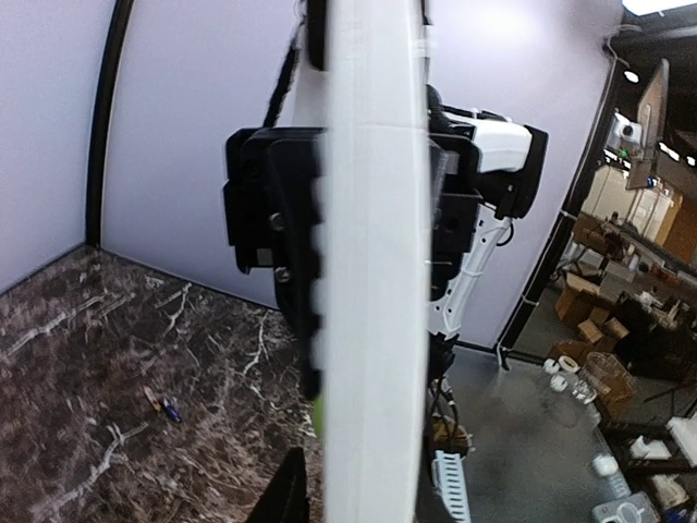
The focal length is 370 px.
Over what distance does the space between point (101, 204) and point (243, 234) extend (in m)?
0.84

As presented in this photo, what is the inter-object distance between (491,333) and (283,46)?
2.468 feet

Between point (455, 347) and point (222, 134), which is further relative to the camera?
point (455, 347)

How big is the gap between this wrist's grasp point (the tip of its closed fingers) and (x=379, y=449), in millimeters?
44

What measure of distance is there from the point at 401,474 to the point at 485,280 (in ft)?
2.50

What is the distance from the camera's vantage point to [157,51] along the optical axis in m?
0.64

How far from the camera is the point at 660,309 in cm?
277.1

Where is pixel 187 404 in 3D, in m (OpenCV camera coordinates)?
(-0.209, 0.195, 0.460)

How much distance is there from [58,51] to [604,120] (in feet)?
3.50

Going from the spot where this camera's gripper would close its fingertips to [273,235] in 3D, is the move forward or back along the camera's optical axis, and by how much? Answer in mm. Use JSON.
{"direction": "forward", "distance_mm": 58}

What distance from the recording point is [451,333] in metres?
0.51

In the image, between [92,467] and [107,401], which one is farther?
[107,401]

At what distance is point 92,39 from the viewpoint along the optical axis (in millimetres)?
556

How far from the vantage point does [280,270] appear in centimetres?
15.1

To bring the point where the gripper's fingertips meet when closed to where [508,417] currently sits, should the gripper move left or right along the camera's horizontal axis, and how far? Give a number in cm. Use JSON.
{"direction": "right", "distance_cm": 31.0}

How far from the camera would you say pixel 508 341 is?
789mm

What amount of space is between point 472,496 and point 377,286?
0.52 meters

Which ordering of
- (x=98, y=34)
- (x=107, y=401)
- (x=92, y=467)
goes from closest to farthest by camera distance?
(x=92, y=467) < (x=107, y=401) < (x=98, y=34)

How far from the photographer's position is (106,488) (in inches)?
11.96

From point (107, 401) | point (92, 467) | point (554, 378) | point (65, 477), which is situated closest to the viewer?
point (65, 477)

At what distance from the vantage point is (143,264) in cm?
82.6

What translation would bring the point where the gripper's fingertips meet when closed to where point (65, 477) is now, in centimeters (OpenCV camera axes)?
(-30.8, 18.6, 19.8)

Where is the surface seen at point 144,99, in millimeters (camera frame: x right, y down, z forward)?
(-421, -352, 678)

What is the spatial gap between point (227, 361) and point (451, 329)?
0.35m

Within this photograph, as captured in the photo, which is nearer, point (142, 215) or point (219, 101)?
point (219, 101)

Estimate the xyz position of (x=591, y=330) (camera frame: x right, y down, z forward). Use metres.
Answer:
(2.361, 0.633, 2.912)

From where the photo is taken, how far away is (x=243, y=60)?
0.63 metres
